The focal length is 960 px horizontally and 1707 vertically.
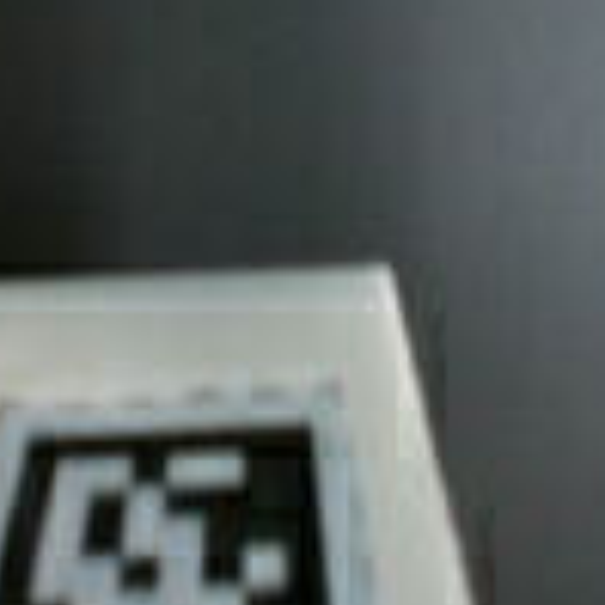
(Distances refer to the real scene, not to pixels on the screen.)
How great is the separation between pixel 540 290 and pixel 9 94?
0.068 m

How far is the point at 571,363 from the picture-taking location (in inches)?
5.06

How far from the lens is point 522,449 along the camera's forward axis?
130mm

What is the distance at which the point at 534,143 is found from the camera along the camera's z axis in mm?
122

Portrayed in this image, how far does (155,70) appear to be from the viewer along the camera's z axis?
111mm

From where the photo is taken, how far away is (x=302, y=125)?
0.116 meters

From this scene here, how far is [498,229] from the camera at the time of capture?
123mm

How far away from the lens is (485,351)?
12.6 cm

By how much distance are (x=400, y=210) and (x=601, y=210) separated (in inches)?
1.04

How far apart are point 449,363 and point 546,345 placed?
1.3 cm

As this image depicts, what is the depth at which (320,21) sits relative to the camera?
11.4cm

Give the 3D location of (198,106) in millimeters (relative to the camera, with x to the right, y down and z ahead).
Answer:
(-12, -13, 113)

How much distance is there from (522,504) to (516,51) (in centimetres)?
3.5

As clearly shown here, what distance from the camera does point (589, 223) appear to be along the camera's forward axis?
12.5cm

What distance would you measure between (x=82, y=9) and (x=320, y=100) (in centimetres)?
2.9

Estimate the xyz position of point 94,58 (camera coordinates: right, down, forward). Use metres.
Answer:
(-0.024, -0.016, 0.110)

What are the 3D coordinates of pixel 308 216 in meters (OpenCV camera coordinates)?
(0.001, -0.006, 0.118)
